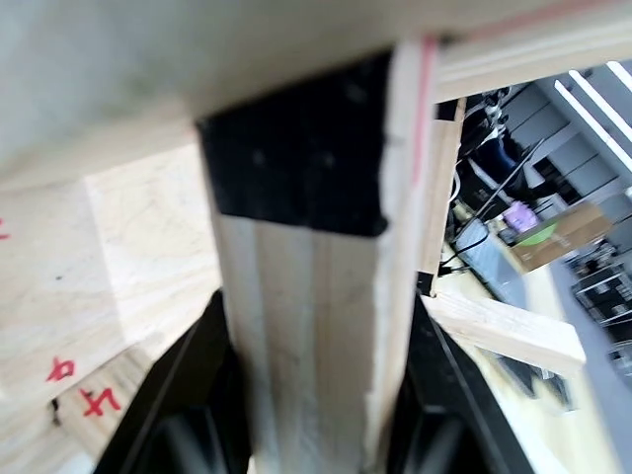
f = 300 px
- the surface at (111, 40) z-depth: 4.4 cm
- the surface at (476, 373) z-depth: 6.0 cm
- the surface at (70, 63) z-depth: 4.9 cm
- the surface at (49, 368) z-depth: 12.0 cm
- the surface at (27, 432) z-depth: 11.9 cm
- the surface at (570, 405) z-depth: 51.5 cm
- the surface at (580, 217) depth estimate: 95.1 cm
